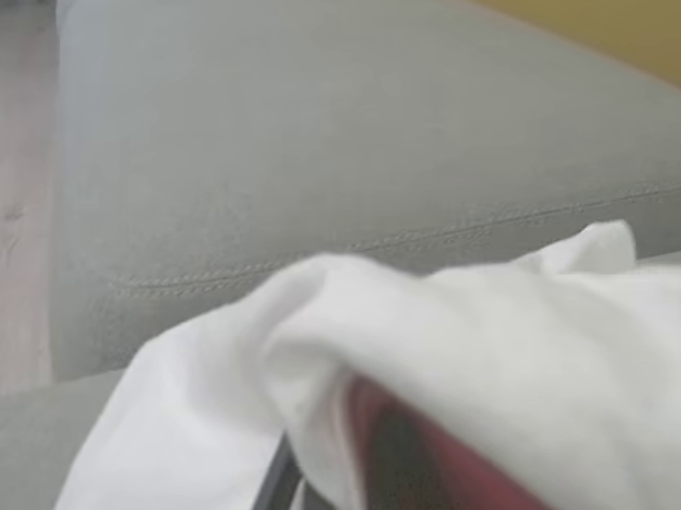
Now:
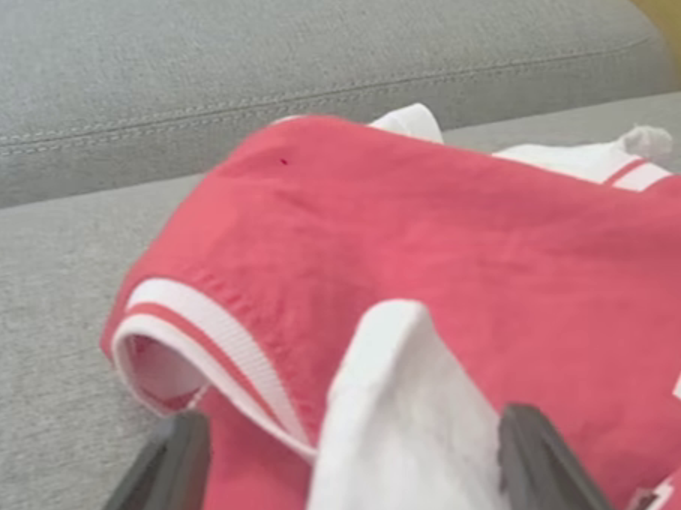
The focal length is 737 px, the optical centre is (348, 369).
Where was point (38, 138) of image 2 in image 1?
[215, 275]
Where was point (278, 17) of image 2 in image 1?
[423, 157]
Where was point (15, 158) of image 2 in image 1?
[196, 293]
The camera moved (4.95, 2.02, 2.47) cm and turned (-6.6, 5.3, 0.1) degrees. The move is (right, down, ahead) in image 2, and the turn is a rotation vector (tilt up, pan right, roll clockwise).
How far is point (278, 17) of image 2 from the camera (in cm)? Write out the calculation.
Match in image 1: (423, 157)
Lens distortion: small
With the camera's turn undone = (423, 157) rotated by (6.6, -5.3, -0.1) degrees = (356, 63)
Parallax in x = 356 - 278 = 78 px
Pixels from centre = 356 - 348 = 8 px
Depth = (focal length * move right - pixels from centre * move ahead) / parallax = (737 * 4.95 - 8 * 2.47) / 78 = (3648.15 - 19.76) / 78 = 3628.39 / 78 = 46.5 cm
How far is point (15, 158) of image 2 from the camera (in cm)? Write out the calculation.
Match in image 1: (196, 293)
Lens distortion: small
With the camera's turn undone = (196, 293) rotated by (6.6, -5.3, -0.1) degrees = (119, 203)
Parallax in x = 119 - 15 = 104 px
Pixels from centre = 119 - 348 = -229 px
Depth = (focal length * move right - pixels from centre * move ahead) / parallax = (737 * 4.95 - (-229) * 2.47) / 104 = (3648.15 - (-565.63)) / 104 = 4213.78 / 104 = 40.5 cm
